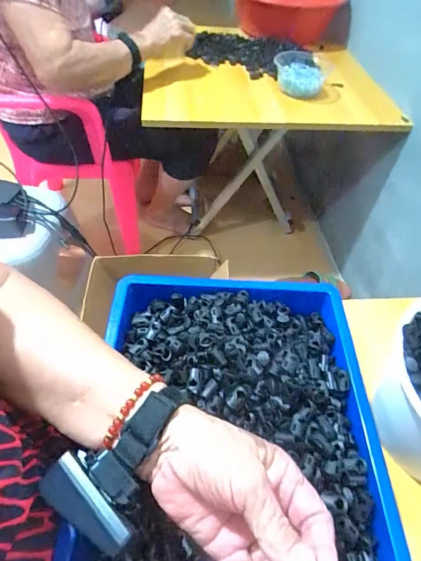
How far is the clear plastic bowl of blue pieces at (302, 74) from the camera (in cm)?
86.9
